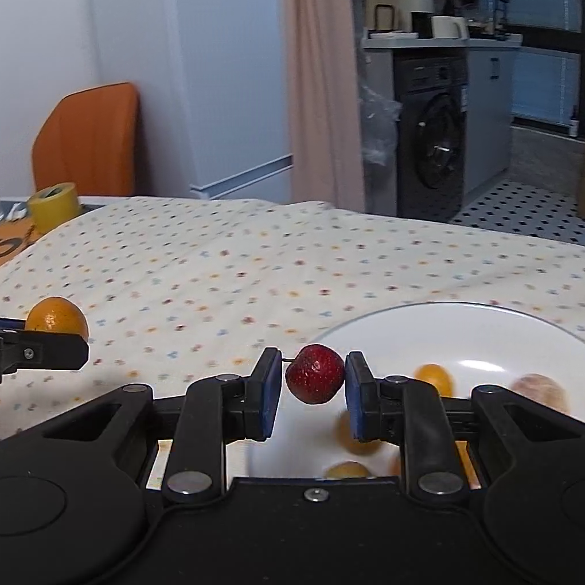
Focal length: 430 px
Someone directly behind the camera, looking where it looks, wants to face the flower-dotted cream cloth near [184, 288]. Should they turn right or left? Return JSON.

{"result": "left"}

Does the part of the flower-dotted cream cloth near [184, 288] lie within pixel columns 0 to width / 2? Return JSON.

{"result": "yes"}

